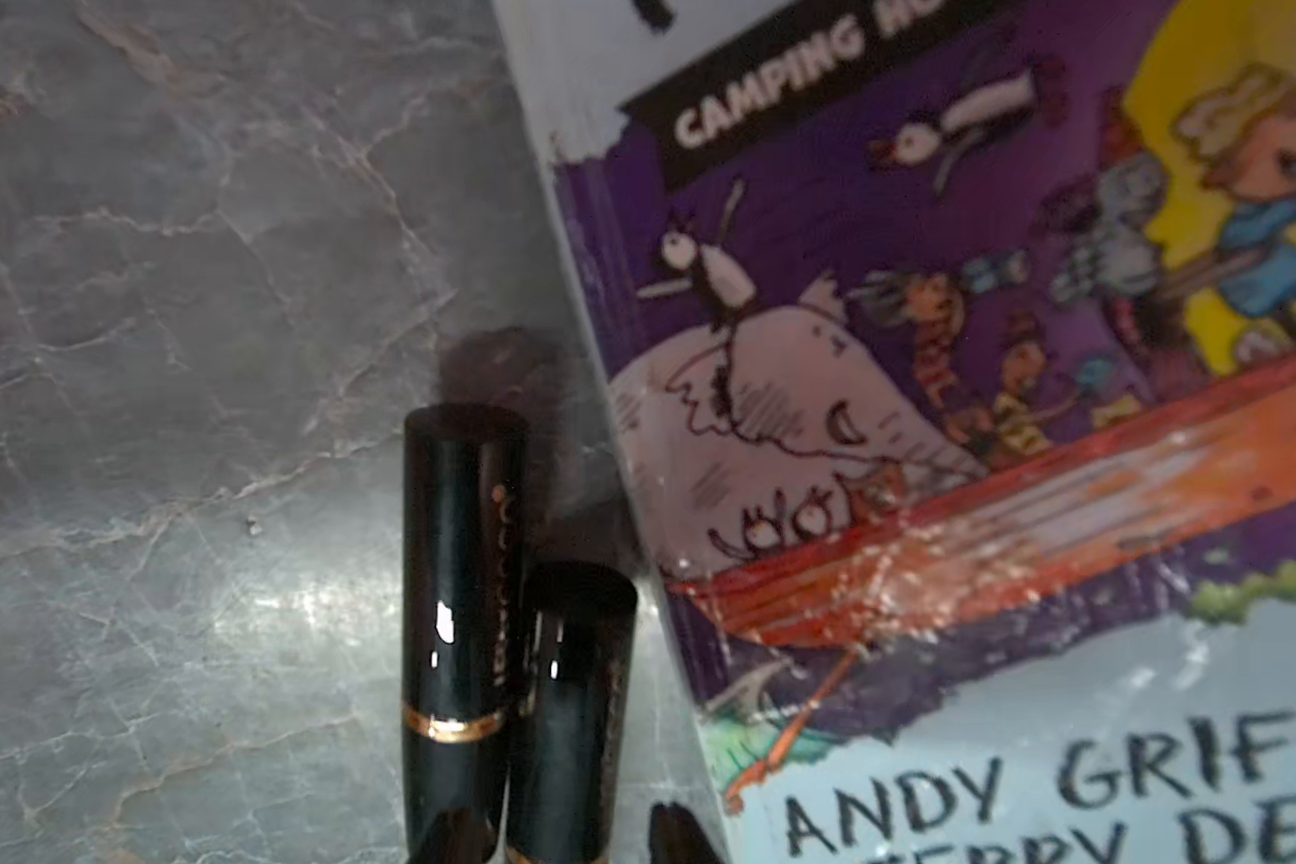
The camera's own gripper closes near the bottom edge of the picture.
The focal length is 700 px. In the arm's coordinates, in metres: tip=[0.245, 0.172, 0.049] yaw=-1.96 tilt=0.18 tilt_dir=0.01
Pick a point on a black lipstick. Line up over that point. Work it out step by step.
Black lipstick: at (580, 599)
Spot straight below the gripper: (565, 730)
Error right in the image: about 0.001 m
Error up in the image: about 0.020 m
Image right, in the arm's axes = (cos(yaw), sin(yaw)) = (cos(-1.96), sin(-1.96)) = (-0.379, -0.925)
Image up, in the arm's axes = (-sin(yaw), cos(yaw)) = (0.925, -0.379)
Move = error right * image right + error up * image up = 0.001 * (-0.379, -0.925) + 0.020 * (0.925, -0.379) = (0.018, -0.009) m
Goal = tip + move = (0.245, 0.172) + (0.018, -0.009) = (0.263, 0.163) m
Distance to move = sqrt(0.018^2 + (-0.009)^2) = 0.02012 m
Already lined up (within 0.02 m)? 0.02012 >= 0.02, so no
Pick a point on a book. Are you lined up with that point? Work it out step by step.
Book: at (1050, 167)
Spot straight below the gripper: (565, 730)
Error right in the image: about 0.055 m
Error up in the image: about 0.082 m
Image right, in the arm's axes = (cos(yaw), sin(yaw)) = (cos(-1.96), sin(-1.96)) = (-0.379, -0.925)
Image up, in the arm's axes = (-sin(yaw), cos(yaw)) = (0.925, -0.379)
Move = error right * image right + error up * image up = 0.055 * (-0.379, -0.925) + 0.082 * (0.925, -0.379) = (0.055, -0.082) m
Goal = tip + move = (0.245, 0.172) + (0.055, -0.082) = (0.300, 0.090) m
Distance to move = sqrt(0.055^2 + (-0.082)^2) = 0.099 m
Lined up (within 0.02 m)? 0.099 >= 0.02, so no
